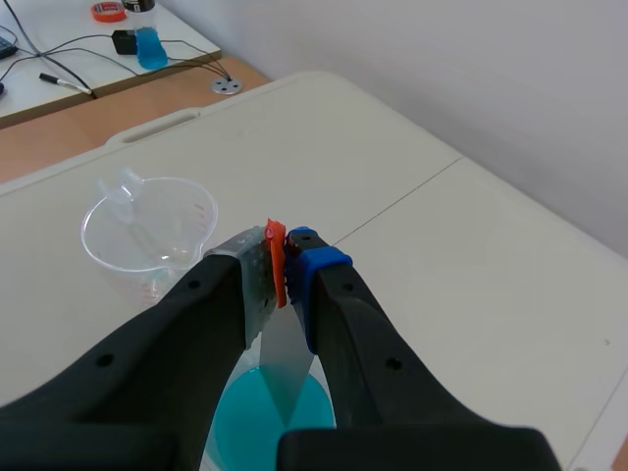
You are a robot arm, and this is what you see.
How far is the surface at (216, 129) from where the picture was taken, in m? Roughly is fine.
0.48
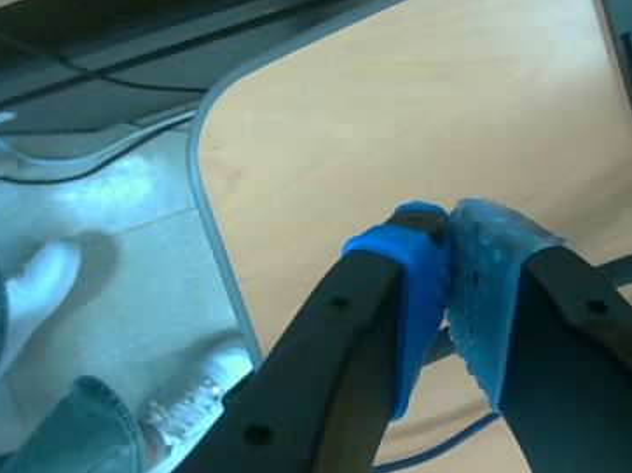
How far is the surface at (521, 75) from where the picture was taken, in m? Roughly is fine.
0.36
